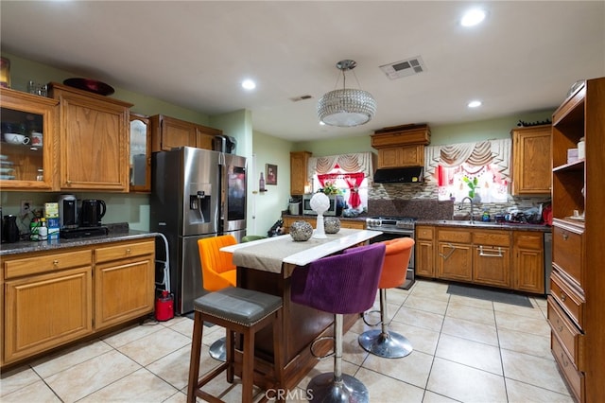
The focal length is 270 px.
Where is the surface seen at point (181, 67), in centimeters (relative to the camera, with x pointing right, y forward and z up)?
(-118, 266, 131)

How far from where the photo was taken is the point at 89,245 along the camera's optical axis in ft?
7.75

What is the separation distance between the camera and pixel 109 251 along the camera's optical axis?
2.49m

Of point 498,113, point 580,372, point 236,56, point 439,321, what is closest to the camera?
point 580,372

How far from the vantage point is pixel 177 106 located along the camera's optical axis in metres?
3.76

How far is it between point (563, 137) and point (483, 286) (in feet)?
8.47

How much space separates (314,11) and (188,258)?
262cm

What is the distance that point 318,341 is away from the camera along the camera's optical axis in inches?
86.0

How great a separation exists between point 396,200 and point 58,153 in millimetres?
4786

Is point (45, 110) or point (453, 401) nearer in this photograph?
point (453, 401)

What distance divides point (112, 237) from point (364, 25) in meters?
2.81

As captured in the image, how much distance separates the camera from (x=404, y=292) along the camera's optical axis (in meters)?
3.75

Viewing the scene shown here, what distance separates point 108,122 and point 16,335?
1.93 m

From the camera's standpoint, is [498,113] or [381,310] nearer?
[381,310]

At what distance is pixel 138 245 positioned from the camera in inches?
107

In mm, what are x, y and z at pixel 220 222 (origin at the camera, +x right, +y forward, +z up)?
(-1002, 3326, -261)

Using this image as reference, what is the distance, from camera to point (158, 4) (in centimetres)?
179

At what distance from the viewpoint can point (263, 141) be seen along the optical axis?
17.4ft

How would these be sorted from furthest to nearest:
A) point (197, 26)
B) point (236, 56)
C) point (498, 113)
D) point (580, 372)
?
point (498, 113) → point (236, 56) → point (197, 26) → point (580, 372)

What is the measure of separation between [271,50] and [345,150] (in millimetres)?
3527

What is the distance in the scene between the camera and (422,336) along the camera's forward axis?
8.45 feet

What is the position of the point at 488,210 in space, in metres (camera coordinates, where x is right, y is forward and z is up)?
(3.00, 4.39, -0.15)

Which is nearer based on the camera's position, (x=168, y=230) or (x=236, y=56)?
(x=236, y=56)
